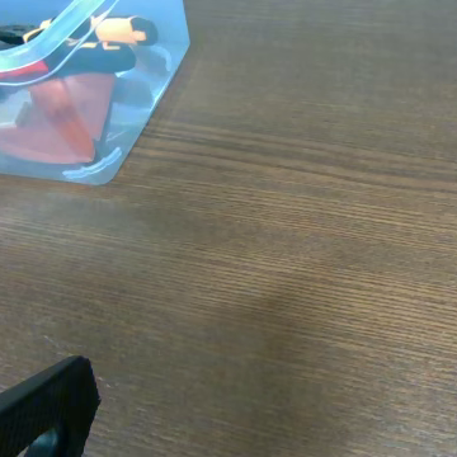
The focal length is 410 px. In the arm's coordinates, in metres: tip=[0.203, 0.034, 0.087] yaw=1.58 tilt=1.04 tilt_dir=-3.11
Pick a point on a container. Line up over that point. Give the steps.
Container: at (22, 116)
Spot straight below the gripper: (298, 440)
Error right in the picture ≈ -0.176 m
Error up in the picture ≈ 0.183 m
Picture right, in the arm's axes = (cos(yaw), sin(yaw)) = (cos(1.58), sin(1.58)) = (-0.009, 1.000)
Picture up, in the arm's axes = (-sin(yaw), cos(yaw)) = (-1.000, -0.009)
Move = error right * picture right + error up * picture up = -0.176 * (-0.009, 1.000) + 0.183 * (-1.000, -0.009) = (-0.181, -0.178) m
Target = tip + move = (0.203, 0.034) + (-0.181, -0.178) = (0.022, -0.144) m
Distance to move = sqrt((-0.181)^2 + (-0.178)^2) = 0.254 m
Lined up already (within 0.02 m)? 0.254 >= 0.02, so no
